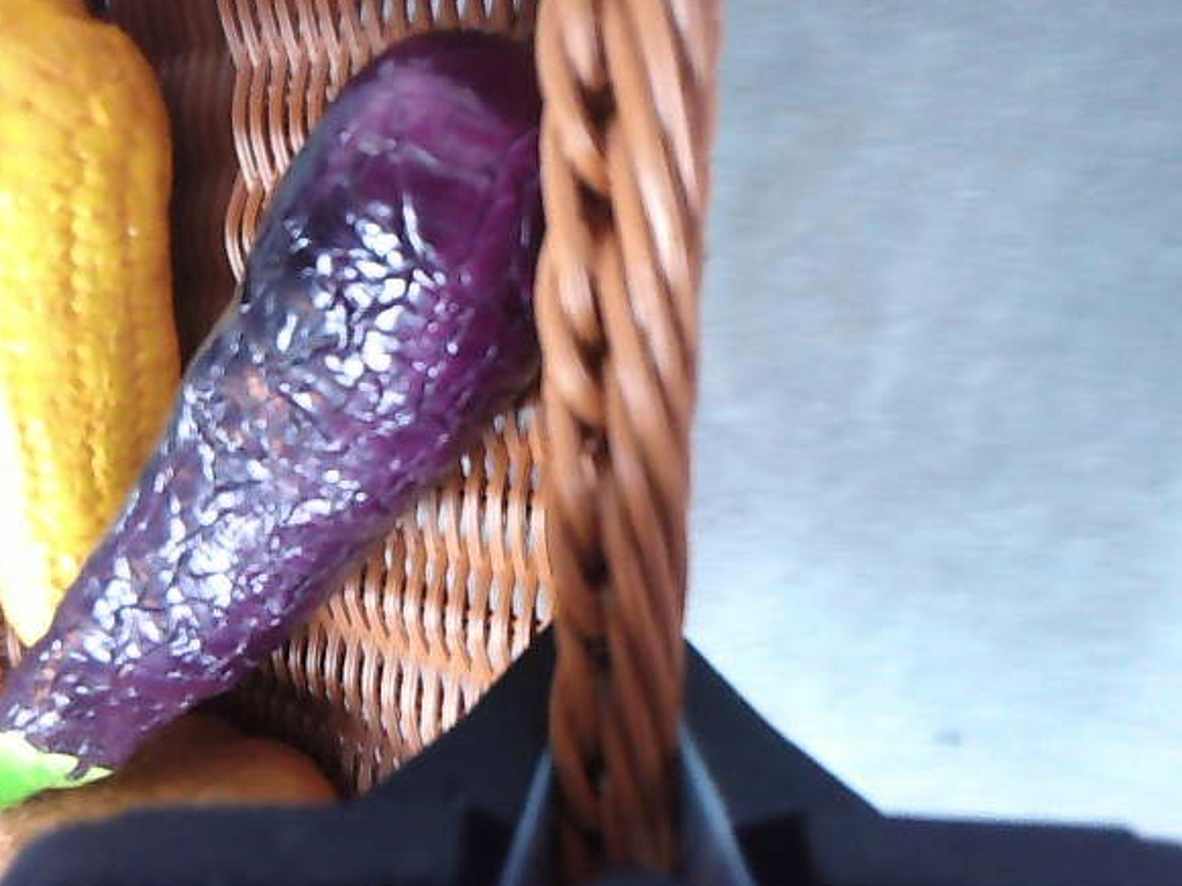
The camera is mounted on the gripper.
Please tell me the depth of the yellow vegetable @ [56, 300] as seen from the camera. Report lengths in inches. 7.2 inches
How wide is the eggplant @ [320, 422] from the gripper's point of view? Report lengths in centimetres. 4.0 centimetres
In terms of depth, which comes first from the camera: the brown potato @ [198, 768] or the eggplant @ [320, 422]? The eggplant
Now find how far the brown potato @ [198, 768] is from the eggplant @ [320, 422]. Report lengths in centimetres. 10.8 centimetres
